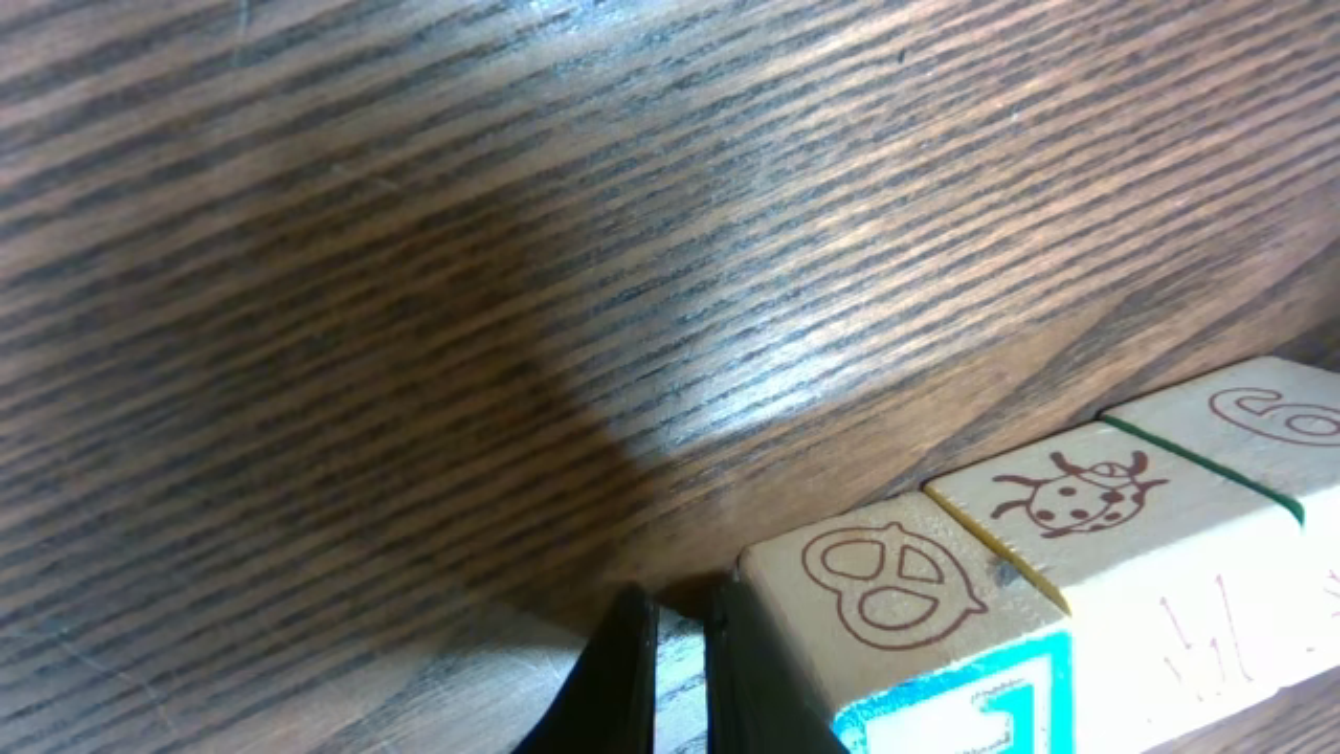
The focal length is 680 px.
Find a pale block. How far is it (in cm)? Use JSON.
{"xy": [924, 631], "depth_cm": 7.6}
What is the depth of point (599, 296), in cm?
8.0
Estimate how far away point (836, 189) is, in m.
0.08
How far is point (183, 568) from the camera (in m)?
0.08
